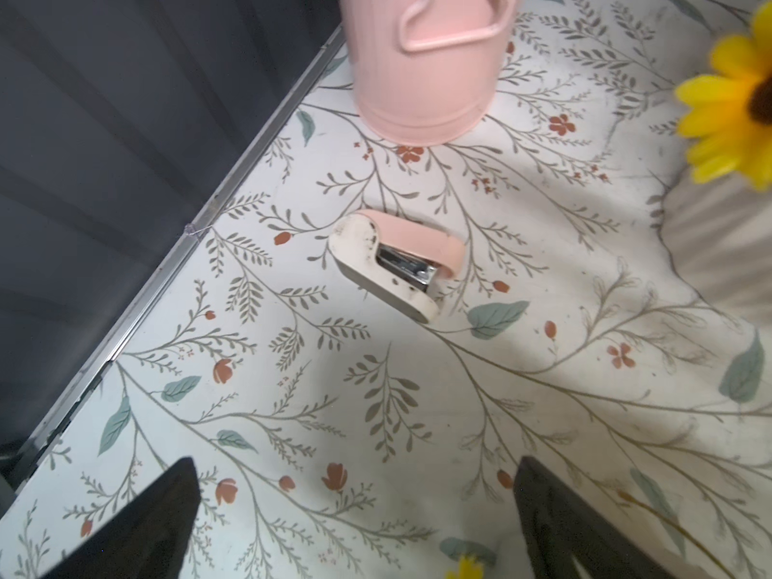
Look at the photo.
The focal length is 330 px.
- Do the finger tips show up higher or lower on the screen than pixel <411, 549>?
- higher
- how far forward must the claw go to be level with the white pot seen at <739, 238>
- 6.3 cm
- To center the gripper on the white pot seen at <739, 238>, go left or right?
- right
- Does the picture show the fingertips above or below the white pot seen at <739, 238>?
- below
